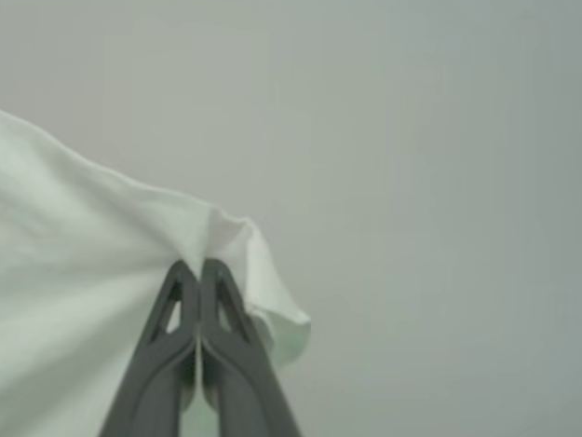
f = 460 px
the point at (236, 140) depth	0.330 m.
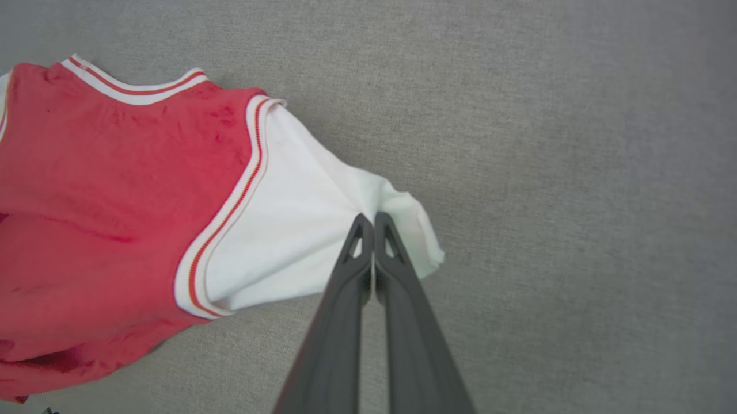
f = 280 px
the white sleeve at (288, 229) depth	0.146 m.
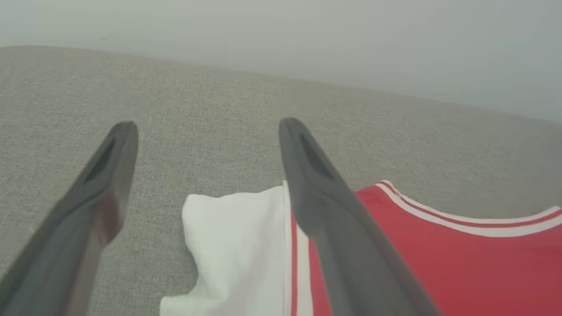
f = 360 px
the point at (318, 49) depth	0.600 m.
